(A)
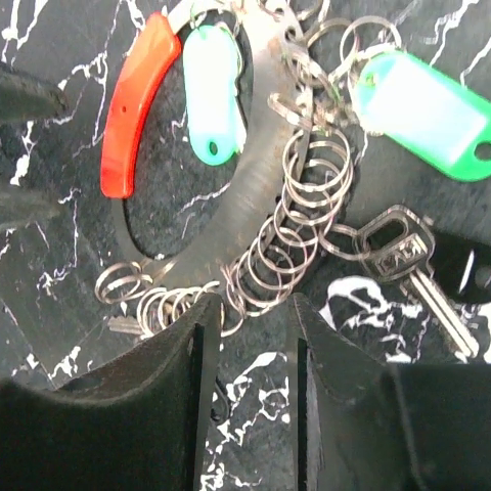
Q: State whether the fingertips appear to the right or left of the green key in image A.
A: Left
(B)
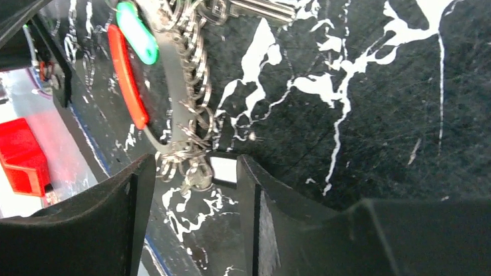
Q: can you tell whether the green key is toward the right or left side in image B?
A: Left
